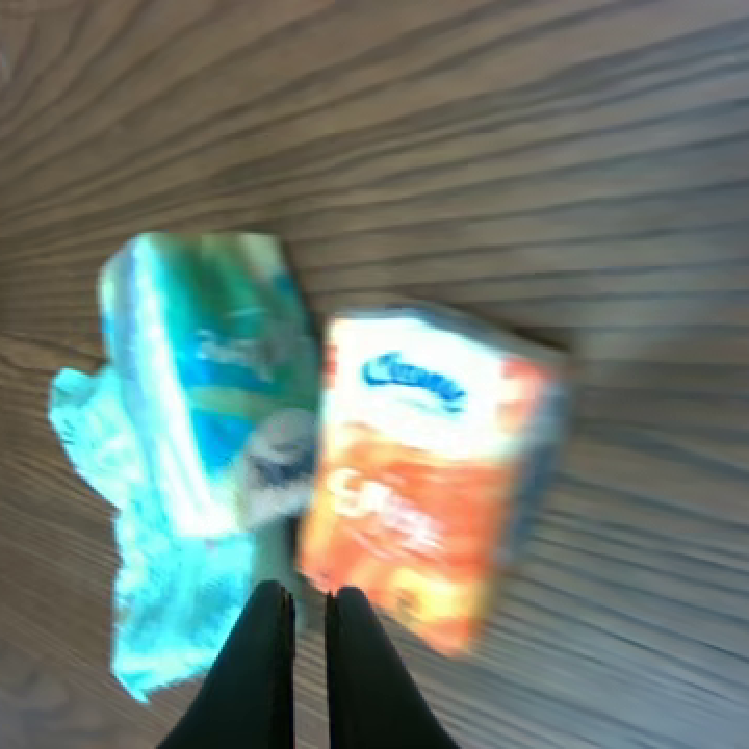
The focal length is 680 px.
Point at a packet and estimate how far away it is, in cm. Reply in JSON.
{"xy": [444, 404], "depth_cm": 14.4}
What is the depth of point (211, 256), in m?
0.174
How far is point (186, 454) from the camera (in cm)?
15.8
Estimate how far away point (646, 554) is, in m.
0.154
